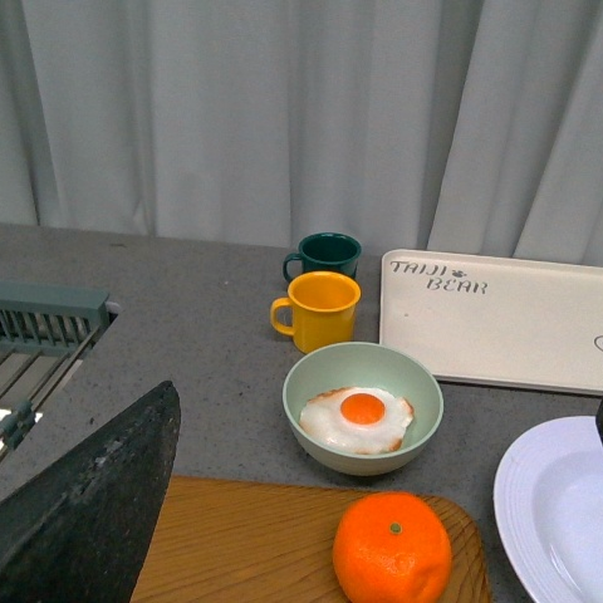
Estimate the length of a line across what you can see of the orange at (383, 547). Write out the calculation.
Physical span ≈ 7.3 cm
Endpoints: (333, 547), (451, 547)
Span in pixels = 451 - 333 = 118 px
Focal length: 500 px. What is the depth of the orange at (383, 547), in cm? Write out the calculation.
Depth = focal length * physical span / span in pixels = 500 * 7.3 / 118 = 30.9 cm
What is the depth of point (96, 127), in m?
0.675
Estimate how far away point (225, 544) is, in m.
0.350
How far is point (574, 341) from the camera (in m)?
0.595
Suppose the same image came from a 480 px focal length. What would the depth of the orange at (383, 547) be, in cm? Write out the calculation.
Depth = focal length * physical span / span in pixels = 480 * 7.3 / 118 = 29.7 cm
